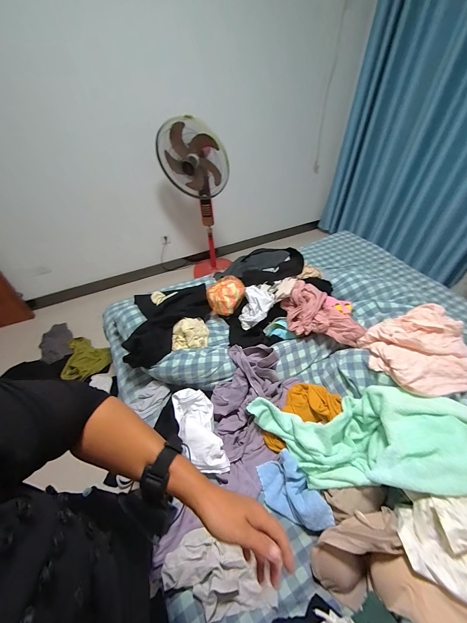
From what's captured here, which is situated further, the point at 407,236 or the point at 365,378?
the point at 407,236

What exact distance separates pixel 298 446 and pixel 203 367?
39.5cm

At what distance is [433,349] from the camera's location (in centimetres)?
74.4

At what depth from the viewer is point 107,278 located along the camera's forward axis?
2.185 m

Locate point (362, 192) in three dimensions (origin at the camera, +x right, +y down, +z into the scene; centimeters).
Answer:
(122.0, -112.4, 231.9)

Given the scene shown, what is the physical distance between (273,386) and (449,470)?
0.460m

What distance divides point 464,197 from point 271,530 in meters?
2.347

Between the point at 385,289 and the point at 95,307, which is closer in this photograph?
the point at 385,289

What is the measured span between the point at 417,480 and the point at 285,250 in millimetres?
990

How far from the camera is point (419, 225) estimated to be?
6.451 feet

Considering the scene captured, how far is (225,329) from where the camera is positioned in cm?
113.3

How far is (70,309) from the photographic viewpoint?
2.025 meters

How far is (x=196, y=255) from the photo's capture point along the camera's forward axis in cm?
238.2

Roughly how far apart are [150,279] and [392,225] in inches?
88.28

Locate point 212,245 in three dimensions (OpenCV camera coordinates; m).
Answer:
(-0.180, -0.558, 2.081)

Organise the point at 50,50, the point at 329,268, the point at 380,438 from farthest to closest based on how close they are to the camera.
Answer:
the point at 329,268, the point at 380,438, the point at 50,50

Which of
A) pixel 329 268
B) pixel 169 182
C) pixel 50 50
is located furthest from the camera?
pixel 169 182

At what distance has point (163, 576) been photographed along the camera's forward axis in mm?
590

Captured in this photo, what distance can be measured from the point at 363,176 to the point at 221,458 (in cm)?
257.1

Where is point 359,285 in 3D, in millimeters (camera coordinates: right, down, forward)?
(600, -125, 1164)

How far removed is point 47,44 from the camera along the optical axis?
378mm

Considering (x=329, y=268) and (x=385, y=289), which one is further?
(x=329, y=268)

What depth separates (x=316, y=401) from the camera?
823mm
